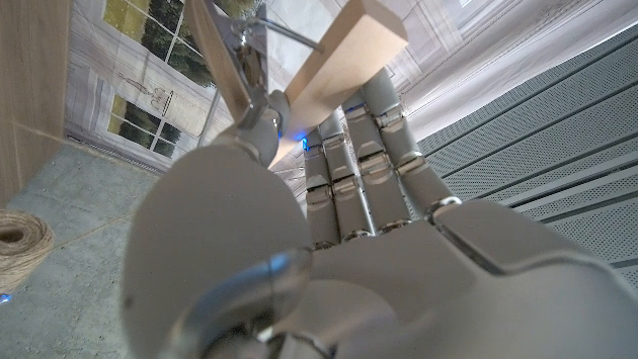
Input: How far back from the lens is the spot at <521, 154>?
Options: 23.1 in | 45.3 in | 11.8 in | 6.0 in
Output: 45.3 in
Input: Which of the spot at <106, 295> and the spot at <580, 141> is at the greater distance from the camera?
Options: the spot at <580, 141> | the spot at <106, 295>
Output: the spot at <580, 141>
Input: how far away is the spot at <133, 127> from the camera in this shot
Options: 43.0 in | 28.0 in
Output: 28.0 in
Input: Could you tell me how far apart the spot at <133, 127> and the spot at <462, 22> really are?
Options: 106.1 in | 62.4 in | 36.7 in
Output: 36.7 in
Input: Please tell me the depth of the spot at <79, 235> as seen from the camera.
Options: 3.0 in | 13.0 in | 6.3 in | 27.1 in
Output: 27.1 in
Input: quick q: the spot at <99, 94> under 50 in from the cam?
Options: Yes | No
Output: Yes
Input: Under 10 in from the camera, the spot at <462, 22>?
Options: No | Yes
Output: No
